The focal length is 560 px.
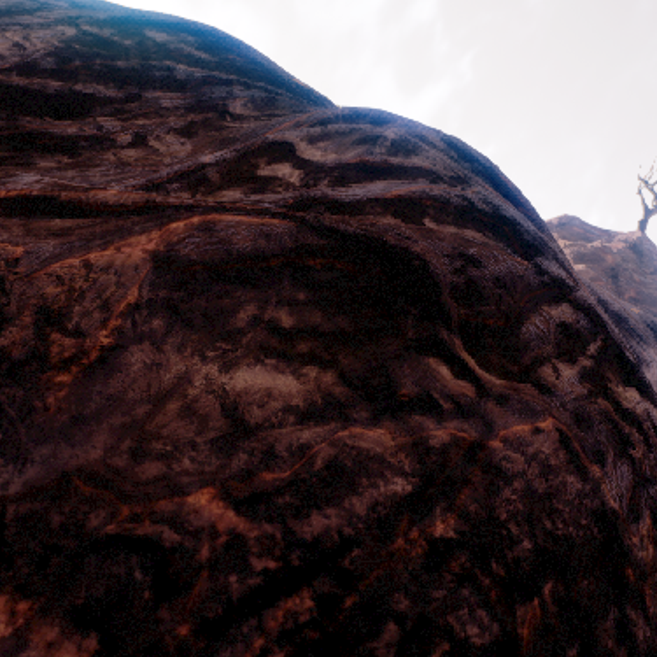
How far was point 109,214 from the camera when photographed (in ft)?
3.78

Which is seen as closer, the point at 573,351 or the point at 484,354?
the point at 484,354

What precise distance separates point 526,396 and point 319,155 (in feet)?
4.33

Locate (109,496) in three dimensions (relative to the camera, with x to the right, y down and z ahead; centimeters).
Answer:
(-29, 22, 71)

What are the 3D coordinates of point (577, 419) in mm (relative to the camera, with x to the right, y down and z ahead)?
(502, 189, 1141)

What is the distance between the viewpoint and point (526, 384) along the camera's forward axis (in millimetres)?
1139

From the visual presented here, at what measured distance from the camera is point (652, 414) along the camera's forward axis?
4.52 feet

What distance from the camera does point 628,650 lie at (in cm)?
89

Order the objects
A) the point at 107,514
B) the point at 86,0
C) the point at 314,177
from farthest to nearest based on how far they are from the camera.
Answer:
the point at 86,0
the point at 314,177
the point at 107,514

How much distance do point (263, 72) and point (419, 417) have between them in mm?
4454

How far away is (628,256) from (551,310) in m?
25.4

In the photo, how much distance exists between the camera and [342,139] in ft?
7.38

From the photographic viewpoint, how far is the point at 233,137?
327cm

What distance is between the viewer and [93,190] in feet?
3.98

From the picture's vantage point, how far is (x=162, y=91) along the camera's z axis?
3825 millimetres

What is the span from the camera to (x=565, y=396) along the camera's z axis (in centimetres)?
117

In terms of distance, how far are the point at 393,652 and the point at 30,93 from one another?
3703mm

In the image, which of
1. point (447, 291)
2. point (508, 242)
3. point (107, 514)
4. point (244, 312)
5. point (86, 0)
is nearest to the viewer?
point (107, 514)

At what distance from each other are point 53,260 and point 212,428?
0.45m

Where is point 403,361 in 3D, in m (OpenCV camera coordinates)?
(0.14, 0.07, 1.04)

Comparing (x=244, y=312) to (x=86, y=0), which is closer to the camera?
(x=244, y=312)

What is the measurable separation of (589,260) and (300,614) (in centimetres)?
2587

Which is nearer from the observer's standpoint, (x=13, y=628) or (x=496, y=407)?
(x=13, y=628)
